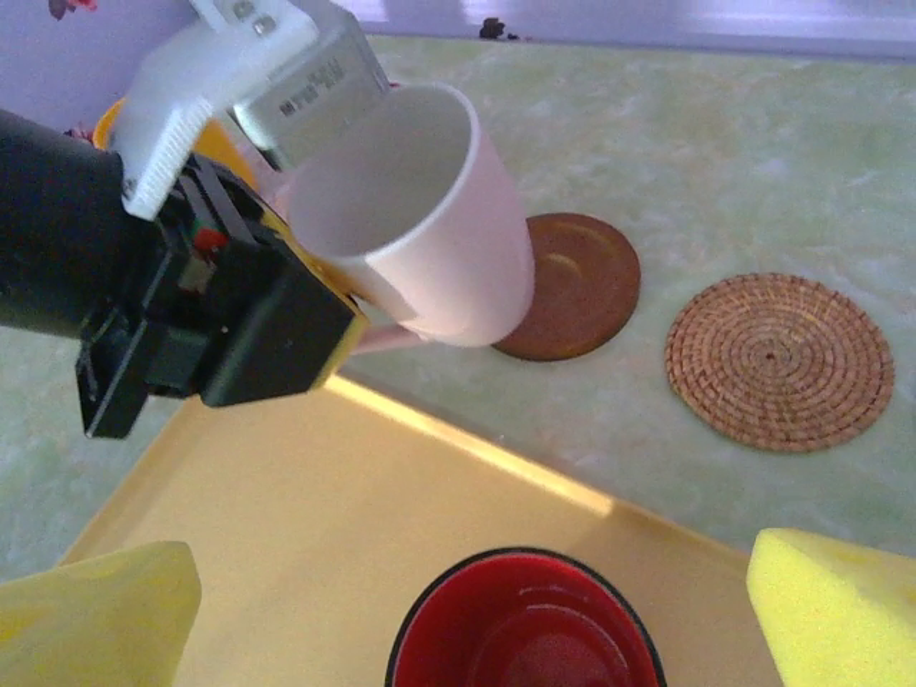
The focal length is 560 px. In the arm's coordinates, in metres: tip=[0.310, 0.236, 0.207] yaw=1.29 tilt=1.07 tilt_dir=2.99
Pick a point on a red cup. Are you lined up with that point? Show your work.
Red cup: pixel (517, 616)
Going straight down, the gripper lands at: (578, 665)
Gap right in the image ≈ -0.024 m
Gap up in the image ≈ 0.020 m
Image right, in the arm's axes = (cos(yaw), sin(yaw)) = (cos(1.29), sin(1.29)) = (0.277, 0.961)
Image up, in the arm's axes = (-sin(yaw), cos(yaw)) = (-0.961, 0.277)
Move = gap right · image right + gap up · image up = -0.024 · (0.277, 0.961) + 0.020 · (-0.961, 0.277) = (-0.026, -0.018) m
Goal = tip + move = (0.310, 0.236) + (-0.026, -0.018) = (0.284, 0.218) m
Distance to move = √((-0.026)² + (-0.018)²) = 0.032 m
Lined up (within 0.02 m)? 0.032 ≥ 0.02, so no
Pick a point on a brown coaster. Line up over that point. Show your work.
Brown coaster: pixel (775, 357)
Going straight down, the gripper lands at: (578, 665)
Gap right in the image ≈ 0.122 m
Gap up in the image ≈ 0.137 m
Image right, in the arm's axes = (cos(yaw), sin(yaw)) = (cos(1.29), sin(1.29)) = (0.277, 0.961)
Image up, in the arm's axes = (-sin(yaw), cos(yaw)) = (-0.961, 0.277)
Move = gap right · image right + gap up · image up = 0.122 · (0.277, 0.961) + 0.137 · (-0.961, 0.277) = (-0.098, 0.155) m
Goal = tip + move = (0.310, 0.236) + (-0.098, 0.155) = (0.212, 0.391) m
Distance to move = √((-0.098)² + 0.155²) = 0.183 m
Lined up before moving (within 0.02 m)? 0.183 ≥ 0.02, so no
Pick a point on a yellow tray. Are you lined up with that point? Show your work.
Yellow tray: pixel (319, 504)
Going straight down, the gripper lands at: (578, 665)
Gap right in the image ≈ -0.133 m
Gap up in the image ≈ 0.086 m
Image right, in the arm's axes = (cos(yaw), sin(yaw)) = (cos(1.29), sin(1.29)) = (0.277, 0.961)
Image up, in the arm's axes = (-sin(yaw), cos(yaw)) = (-0.961, 0.277)
Move = gap right · image right + gap up · image up = -0.133 · (0.277, 0.961) + 0.086 · (-0.961, 0.277) = (-0.119, -0.104) m
Goal = tip + move = (0.310, 0.236) + (-0.119, -0.104) = (0.191, 0.132) m
Distance to move = √((-0.119)² + (-0.104)²) = 0.158 m
Lined up (within 0.02 m)? 0.158 ≥ 0.02, so no
